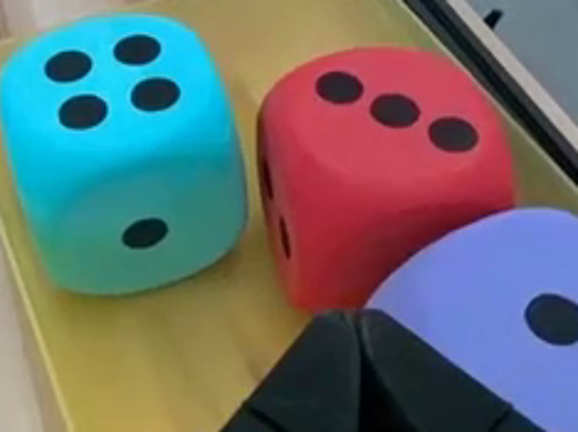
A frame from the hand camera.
After mirroring the image horizontally, which of the two has the larger x coordinate, the cyan die located at [112, 104] or the purple die located at [547, 309]? The cyan die
Which side of the image centre has room free of the red die located at [386, 171], right or left? Left
Does nudging the cyan die located at [112, 104] on its right side, as the camera sees it, move it farther or closer, relative to the purple die located at [547, 309]? Farther
